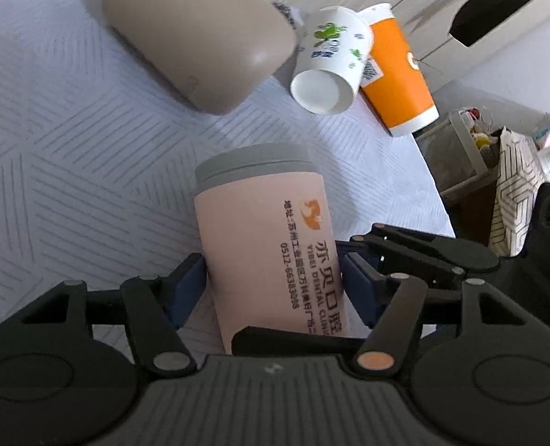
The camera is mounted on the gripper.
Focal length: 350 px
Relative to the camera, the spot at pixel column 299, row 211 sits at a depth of 13.5 cm.
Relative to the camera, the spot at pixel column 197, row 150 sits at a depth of 19.7 cm.
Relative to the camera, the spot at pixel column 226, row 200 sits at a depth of 13.5 cm.
